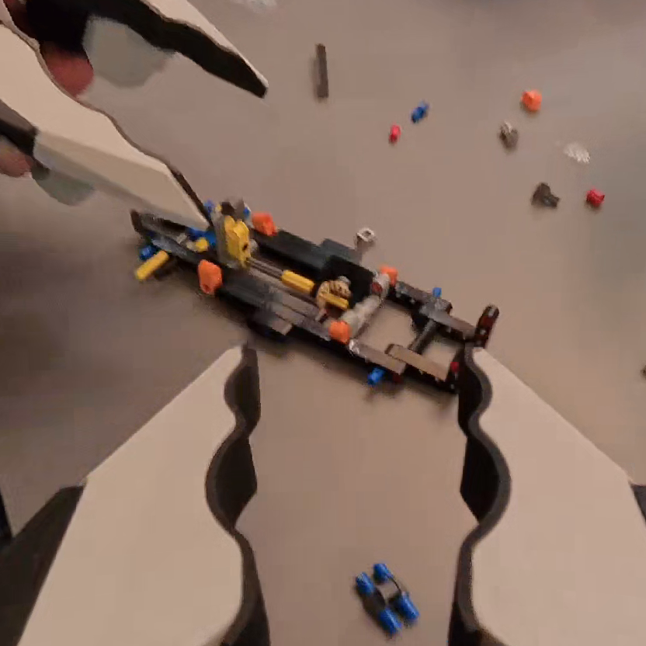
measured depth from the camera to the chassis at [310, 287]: 0.313m
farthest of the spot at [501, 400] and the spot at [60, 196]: the spot at [60, 196]
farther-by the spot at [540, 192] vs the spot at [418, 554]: 0.137m
